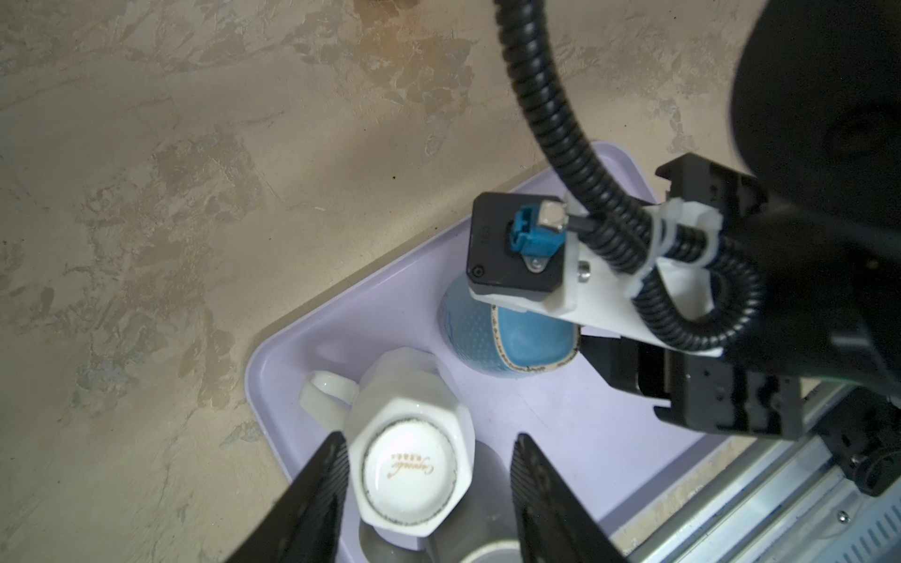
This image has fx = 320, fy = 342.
### Along the line the hand is pointing, how far ahead of the fingertips does the white faceted mug located at [409, 467] lie (cm)? A rough figure will do. Tell me briefly.
3 centimeters forward.

### Move the end effector until it points at the white faceted mug located at [409, 467] — how far in each direction, sideways and vertical (cm)? A rough figure will do. Tell me briefly.
1 centimeter left and 5 centimeters down in the gripper frame.

